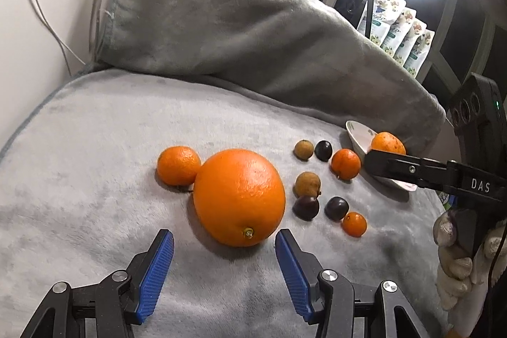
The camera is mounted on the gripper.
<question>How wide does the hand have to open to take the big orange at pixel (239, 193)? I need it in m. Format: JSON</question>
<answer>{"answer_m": 0.059}</answer>
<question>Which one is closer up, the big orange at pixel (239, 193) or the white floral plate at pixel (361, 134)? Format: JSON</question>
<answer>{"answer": "big orange"}</answer>
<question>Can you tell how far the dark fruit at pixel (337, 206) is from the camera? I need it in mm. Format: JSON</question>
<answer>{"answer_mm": 194}</answer>
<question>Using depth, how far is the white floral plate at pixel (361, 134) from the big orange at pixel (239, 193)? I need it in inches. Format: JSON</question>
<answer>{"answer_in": 14.2}</answer>
